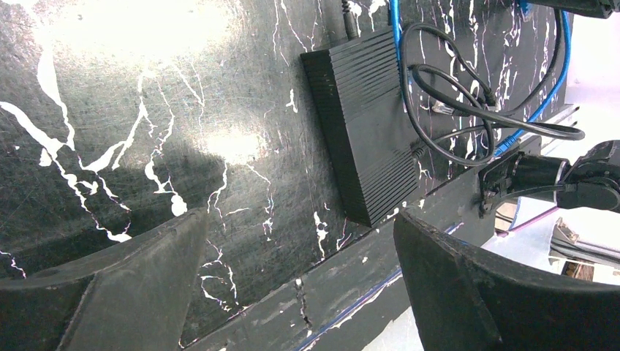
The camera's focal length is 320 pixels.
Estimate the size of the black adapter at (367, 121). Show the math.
Actual size ~ 13.8 cm
Edge pixels: (345, 41), (393, 209)
Size in pixels = sqrt((393 - 345)**2 + (209 - 41)**2) = 175 px
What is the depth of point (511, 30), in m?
0.398
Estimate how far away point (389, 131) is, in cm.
24.9
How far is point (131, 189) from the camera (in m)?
0.167
